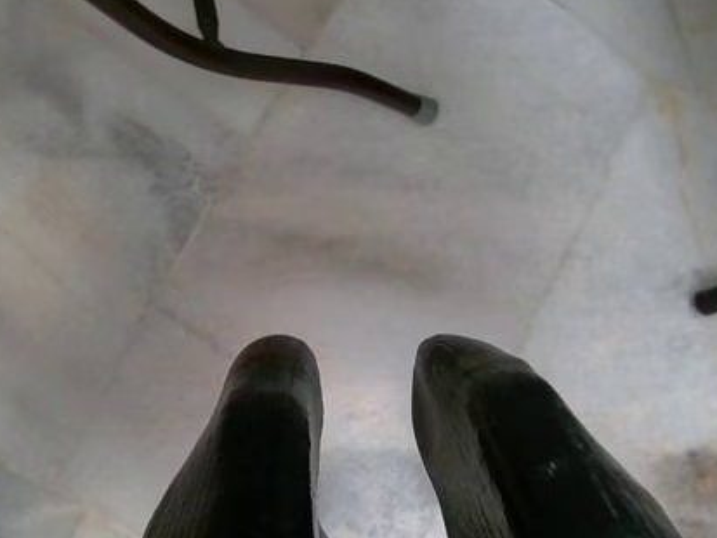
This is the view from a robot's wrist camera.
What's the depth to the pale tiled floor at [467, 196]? 0.719 m or so.
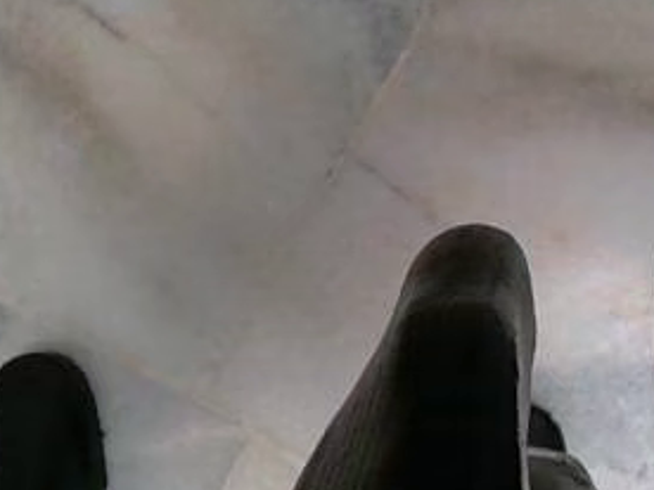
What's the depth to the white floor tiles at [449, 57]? 0.670 m or so.
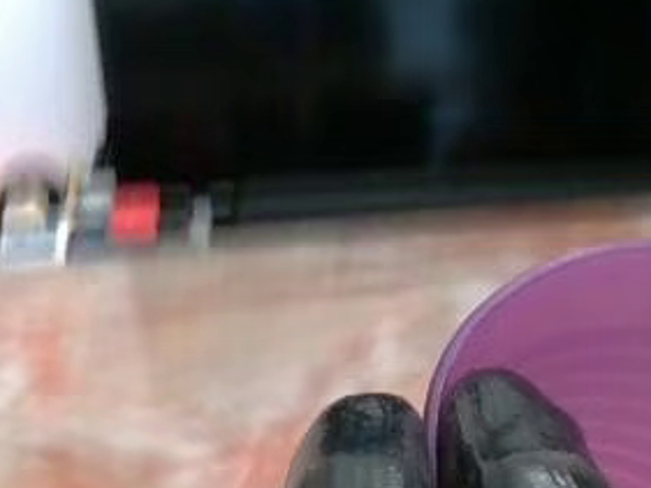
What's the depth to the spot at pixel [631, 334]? 0.128 m or so.
